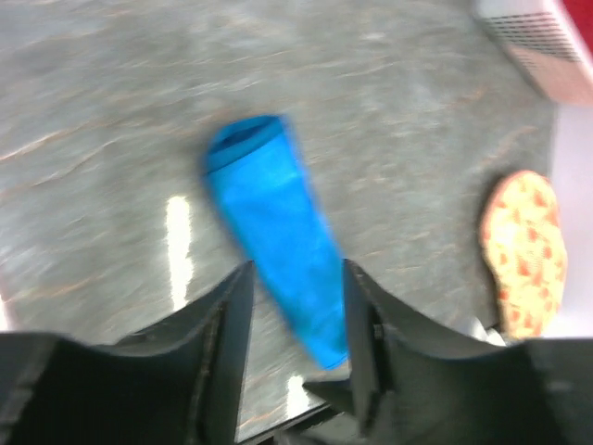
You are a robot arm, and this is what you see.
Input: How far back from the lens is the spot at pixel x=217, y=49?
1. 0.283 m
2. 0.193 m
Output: 1
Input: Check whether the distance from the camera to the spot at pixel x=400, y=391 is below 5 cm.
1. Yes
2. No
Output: 2
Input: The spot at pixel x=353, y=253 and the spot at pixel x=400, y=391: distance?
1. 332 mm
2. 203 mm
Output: 1
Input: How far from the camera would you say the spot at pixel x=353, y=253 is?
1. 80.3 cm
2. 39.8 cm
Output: 2
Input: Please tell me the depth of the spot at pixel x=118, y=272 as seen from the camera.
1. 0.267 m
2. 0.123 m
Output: 1
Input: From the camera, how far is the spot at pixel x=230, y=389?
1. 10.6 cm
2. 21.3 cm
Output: 1
